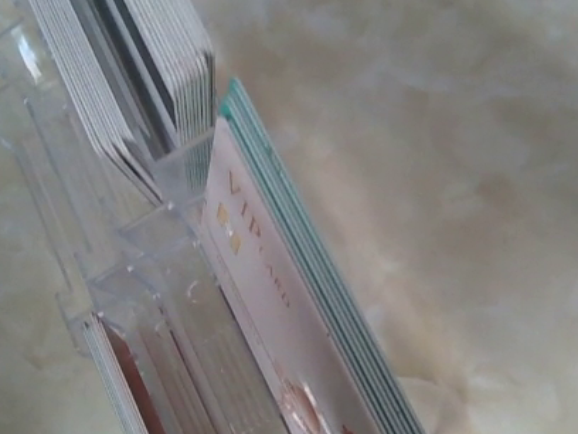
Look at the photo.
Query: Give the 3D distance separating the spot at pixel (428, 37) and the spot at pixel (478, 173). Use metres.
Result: They're about 0.062 metres apart.
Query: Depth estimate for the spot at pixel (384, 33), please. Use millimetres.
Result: Estimated at 238 millimetres.
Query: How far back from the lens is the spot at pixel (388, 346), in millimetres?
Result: The camera is 208 millimetres from the spot at pixel (388, 346).
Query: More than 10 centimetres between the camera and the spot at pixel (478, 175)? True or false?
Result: true
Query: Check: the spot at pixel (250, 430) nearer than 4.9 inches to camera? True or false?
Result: false
